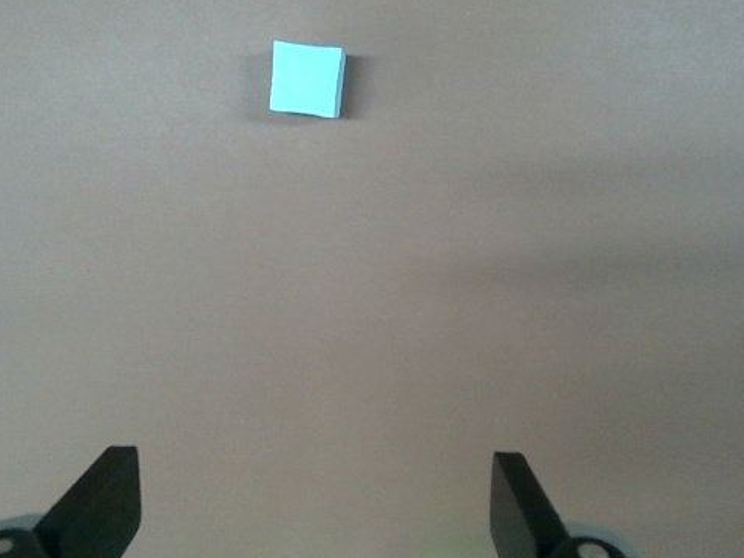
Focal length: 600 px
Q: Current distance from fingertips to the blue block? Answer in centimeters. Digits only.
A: 43.5
